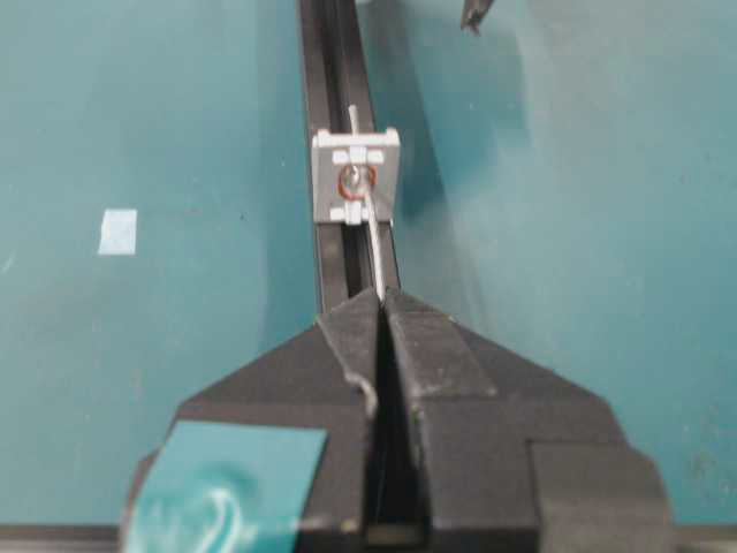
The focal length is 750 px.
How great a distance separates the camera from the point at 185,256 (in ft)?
0.753

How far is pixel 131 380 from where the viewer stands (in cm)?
20.3

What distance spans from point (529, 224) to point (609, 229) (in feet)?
0.090

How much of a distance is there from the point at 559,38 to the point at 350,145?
7.04 inches

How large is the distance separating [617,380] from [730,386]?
0.111ft

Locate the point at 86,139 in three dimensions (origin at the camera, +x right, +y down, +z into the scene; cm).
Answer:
(-9.4, -5.0, 25.5)

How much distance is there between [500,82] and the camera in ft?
0.961

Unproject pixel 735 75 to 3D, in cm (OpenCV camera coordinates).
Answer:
(15.3, -8.7, 30.7)

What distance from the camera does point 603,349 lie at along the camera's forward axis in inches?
8.77

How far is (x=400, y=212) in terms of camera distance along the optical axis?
9.79 inches

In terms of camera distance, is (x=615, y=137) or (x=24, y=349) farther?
(x=615, y=137)

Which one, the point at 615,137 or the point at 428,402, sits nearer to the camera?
the point at 428,402

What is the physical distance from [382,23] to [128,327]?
0.172 meters

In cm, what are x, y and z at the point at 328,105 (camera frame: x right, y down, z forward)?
(-1.0, -5.4, 22.3)

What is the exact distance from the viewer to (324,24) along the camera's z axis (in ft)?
0.808

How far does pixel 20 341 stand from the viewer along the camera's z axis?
20.8cm

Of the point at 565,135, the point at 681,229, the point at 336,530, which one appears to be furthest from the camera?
the point at 565,135

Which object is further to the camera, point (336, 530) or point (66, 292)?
point (66, 292)

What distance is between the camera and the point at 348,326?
118 mm

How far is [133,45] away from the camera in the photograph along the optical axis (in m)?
0.286

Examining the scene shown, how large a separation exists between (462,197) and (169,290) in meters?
0.102

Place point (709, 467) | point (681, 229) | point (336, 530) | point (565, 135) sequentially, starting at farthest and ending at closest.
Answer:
1. point (565, 135)
2. point (681, 229)
3. point (709, 467)
4. point (336, 530)
